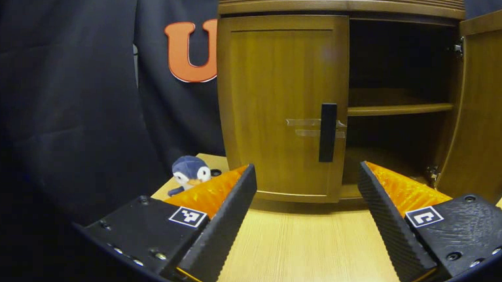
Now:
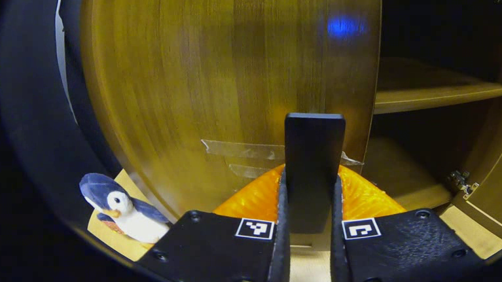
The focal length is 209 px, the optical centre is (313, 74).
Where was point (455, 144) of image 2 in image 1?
[431, 143]
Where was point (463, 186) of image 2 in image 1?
[436, 172]
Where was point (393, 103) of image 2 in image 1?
[369, 108]
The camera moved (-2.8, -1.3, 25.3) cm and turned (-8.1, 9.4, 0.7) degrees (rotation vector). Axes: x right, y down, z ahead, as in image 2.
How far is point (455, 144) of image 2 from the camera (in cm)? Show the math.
Same point in image 1: (431, 143)
Lens distortion: too large to triangulate
Depth ≈ 32.1 cm
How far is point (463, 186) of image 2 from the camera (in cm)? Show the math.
Same point in image 1: (436, 172)
Lens distortion: too large to triangulate
Depth ≈ 26.1 cm
